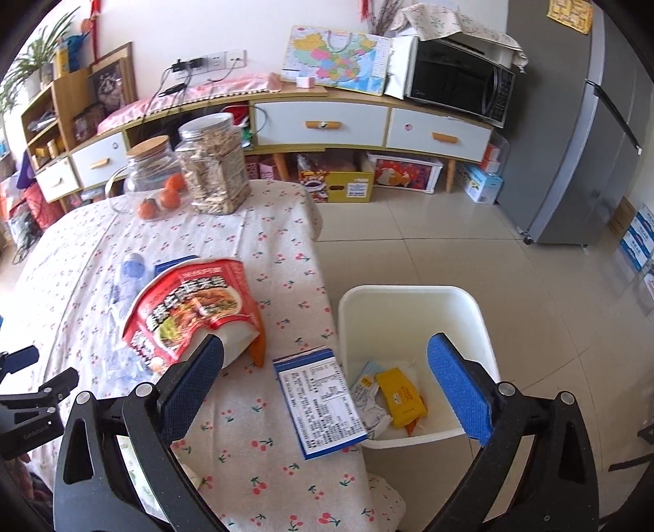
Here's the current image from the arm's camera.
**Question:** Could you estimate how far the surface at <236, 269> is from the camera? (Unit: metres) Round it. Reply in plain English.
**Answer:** Estimated at 0.24 m.

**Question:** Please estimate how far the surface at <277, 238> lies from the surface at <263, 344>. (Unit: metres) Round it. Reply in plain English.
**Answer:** Best guess: 0.17 m.

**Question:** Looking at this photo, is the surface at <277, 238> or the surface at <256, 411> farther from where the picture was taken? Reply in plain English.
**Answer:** The surface at <277, 238> is farther.

